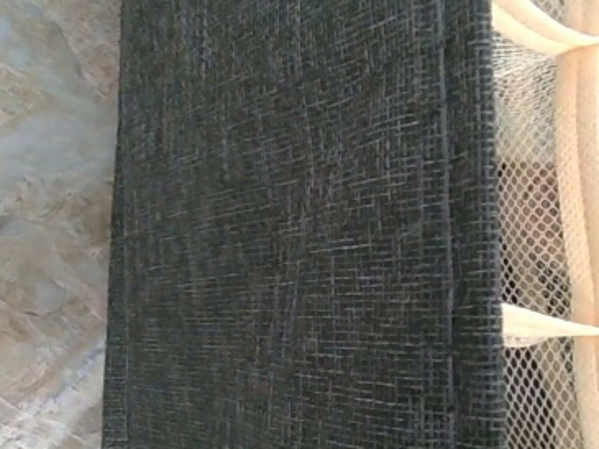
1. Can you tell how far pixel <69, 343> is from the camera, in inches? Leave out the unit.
5.7
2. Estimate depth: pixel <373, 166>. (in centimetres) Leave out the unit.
8.5
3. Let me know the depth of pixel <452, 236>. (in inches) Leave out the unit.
2.9
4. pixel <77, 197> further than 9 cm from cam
yes
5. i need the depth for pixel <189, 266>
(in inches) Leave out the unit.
4.9
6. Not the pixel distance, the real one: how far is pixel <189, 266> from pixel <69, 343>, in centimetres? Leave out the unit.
4.1
